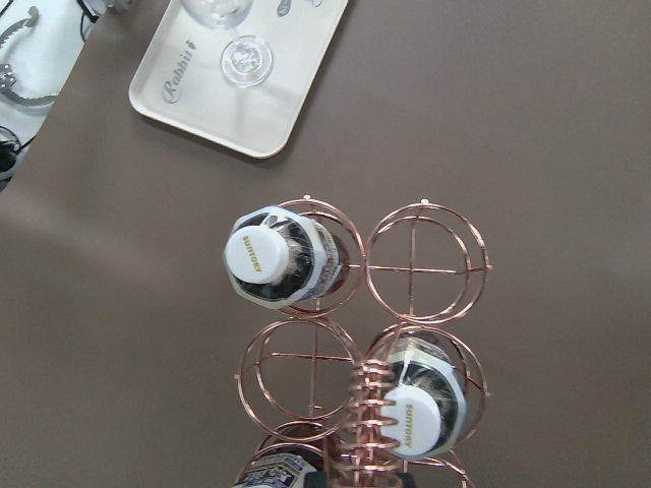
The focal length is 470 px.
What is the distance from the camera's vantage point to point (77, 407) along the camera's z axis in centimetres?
59.1

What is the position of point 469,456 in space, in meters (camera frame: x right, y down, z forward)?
(0.158, 0.231, 0.519)

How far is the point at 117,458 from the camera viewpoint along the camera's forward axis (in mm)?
576

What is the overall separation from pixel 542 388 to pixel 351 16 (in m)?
0.507

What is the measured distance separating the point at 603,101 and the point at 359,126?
28.7cm

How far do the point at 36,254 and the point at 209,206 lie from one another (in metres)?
0.244

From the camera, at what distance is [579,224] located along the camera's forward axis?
540 millimetres

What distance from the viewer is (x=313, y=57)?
602mm

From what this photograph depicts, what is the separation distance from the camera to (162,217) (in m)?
0.613

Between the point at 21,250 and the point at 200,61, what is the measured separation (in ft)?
1.141

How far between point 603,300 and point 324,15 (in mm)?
480

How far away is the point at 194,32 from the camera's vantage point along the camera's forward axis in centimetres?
63.2

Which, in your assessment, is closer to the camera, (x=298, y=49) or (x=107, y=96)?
(x=298, y=49)

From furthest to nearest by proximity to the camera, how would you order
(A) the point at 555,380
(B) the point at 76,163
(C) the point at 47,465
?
(B) the point at 76,163 → (C) the point at 47,465 → (A) the point at 555,380

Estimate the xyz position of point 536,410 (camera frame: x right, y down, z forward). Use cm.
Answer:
(23.2, 18.0, 52.1)

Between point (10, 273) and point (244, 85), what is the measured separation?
1.307 feet

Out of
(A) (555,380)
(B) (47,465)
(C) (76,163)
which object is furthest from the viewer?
(C) (76,163)

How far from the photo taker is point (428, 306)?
550mm

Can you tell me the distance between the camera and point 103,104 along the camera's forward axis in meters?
0.648

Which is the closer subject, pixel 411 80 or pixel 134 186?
pixel 411 80

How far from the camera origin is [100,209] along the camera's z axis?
2.058 feet

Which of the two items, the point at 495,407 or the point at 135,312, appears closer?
the point at 495,407

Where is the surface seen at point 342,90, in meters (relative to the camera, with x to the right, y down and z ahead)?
(0.021, -0.198, 0.600)
